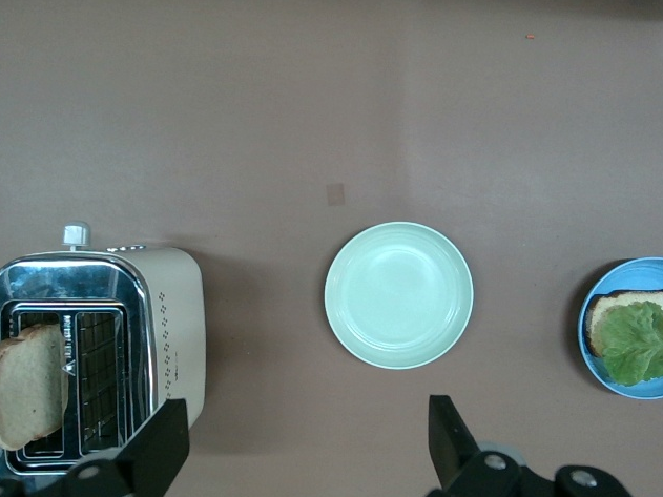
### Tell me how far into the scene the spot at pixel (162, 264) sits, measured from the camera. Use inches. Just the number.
17.6

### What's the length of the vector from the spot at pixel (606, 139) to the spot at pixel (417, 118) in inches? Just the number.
10.5

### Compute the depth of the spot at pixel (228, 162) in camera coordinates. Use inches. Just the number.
21.7

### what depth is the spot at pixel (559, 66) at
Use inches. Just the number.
21.7

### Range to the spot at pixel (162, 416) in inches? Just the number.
5.2

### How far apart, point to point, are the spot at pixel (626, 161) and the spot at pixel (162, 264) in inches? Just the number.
24.5

